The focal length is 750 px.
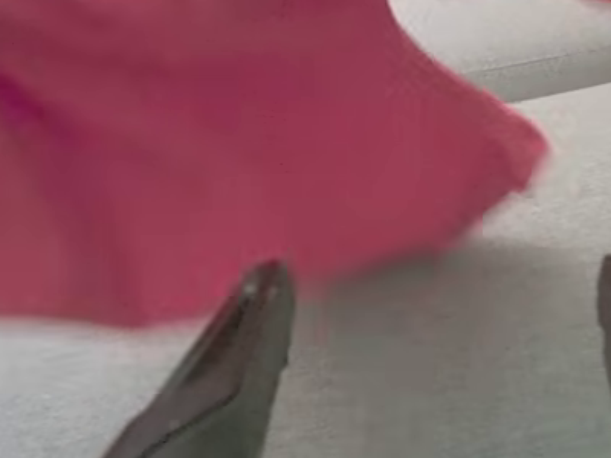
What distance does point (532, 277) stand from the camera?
279 millimetres

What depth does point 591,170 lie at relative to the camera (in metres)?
0.338

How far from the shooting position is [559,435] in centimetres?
21.4

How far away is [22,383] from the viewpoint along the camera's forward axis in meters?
0.310

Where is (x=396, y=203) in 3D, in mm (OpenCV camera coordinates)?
(29, -8, 241)

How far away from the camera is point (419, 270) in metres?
0.299

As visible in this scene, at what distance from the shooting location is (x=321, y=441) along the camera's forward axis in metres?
0.237

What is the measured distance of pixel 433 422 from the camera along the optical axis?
0.232m

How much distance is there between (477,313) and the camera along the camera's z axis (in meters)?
0.268

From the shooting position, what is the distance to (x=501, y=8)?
69.1 centimetres

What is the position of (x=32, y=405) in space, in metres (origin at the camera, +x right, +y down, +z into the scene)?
(-0.098, 0.065, 0.297)
